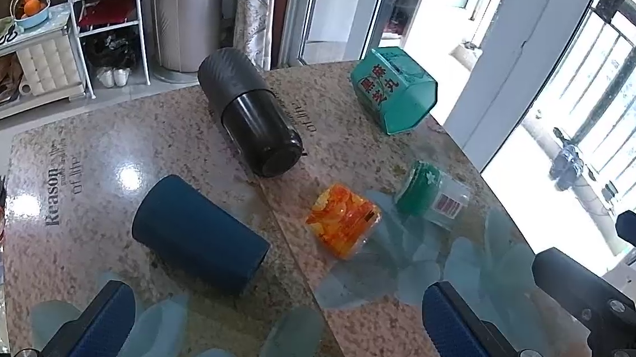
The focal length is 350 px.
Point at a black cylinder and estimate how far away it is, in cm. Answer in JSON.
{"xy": [248, 120], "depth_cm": 38.1}
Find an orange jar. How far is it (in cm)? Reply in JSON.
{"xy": [341, 219], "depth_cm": 32.2}
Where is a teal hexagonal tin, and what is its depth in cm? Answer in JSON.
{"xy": [395, 88], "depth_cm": 42.8}
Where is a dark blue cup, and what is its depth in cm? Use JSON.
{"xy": [198, 240], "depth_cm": 28.7}
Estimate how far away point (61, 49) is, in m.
1.252
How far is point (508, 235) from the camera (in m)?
0.412
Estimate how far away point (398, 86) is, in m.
0.425
